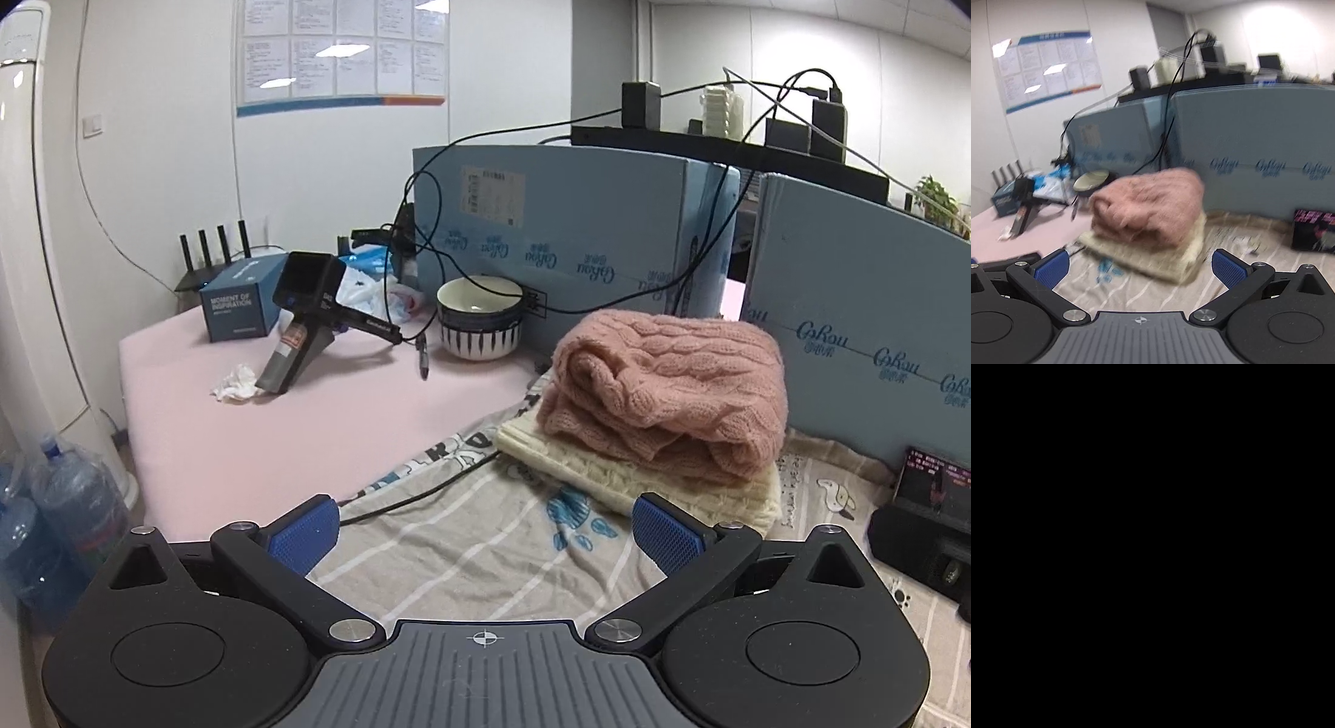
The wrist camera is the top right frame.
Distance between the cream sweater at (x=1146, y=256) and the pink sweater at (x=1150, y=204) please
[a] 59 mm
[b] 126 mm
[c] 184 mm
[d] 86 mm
[d] 86 mm
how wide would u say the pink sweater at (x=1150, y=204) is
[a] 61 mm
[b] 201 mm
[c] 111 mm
[b] 201 mm
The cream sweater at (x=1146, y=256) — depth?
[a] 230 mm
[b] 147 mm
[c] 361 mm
[c] 361 mm
